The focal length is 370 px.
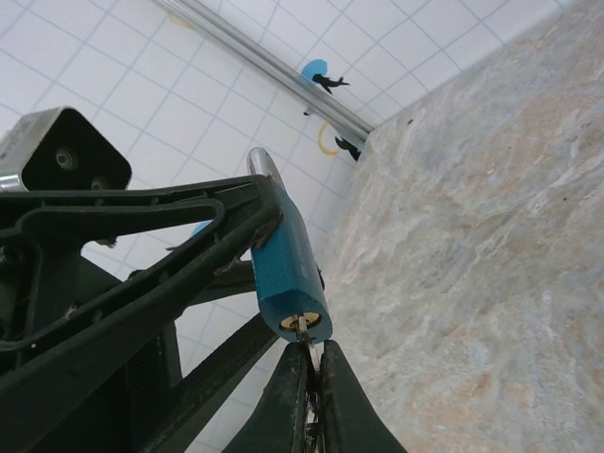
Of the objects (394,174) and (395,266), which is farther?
(394,174)

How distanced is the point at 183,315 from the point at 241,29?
548mm

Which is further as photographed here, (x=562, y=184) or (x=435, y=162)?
(x=435, y=162)

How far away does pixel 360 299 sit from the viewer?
487 mm

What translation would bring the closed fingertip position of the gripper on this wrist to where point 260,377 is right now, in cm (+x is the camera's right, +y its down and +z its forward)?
(-8.4, 23.6, 56.5)

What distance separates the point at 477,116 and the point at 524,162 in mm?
133

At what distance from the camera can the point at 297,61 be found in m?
0.731

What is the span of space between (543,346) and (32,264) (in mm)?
297

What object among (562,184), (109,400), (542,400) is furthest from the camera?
(562,184)

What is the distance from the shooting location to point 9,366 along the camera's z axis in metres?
0.072

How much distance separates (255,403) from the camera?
651 millimetres

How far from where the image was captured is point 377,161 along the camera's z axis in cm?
66.5

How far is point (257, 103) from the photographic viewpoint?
0.741 m

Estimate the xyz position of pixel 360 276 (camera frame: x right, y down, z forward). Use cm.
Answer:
(7.7, 6.8, 51.6)

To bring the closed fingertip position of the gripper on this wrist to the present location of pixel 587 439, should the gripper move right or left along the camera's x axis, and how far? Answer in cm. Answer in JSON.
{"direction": "right", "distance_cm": 16.0}

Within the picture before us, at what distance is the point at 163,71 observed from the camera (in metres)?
0.669

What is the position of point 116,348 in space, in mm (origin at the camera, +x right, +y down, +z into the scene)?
(-41, 26, 79)

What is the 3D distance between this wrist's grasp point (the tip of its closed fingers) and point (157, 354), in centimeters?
6.1

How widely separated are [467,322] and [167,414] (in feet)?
0.921

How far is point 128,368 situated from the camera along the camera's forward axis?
12.4 cm

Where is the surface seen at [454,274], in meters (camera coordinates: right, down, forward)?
(0.147, 0.047, 0.365)

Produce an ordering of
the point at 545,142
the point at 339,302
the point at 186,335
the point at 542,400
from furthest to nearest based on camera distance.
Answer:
the point at 186,335, the point at 339,302, the point at 545,142, the point at 542,400

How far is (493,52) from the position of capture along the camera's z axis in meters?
0.542

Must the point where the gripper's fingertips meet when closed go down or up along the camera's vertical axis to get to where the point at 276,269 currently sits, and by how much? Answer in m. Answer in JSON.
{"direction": "up", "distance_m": 0.025}

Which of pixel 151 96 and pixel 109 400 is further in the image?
pixel 151 96

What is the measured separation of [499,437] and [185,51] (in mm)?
741

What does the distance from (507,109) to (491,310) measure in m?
0.247
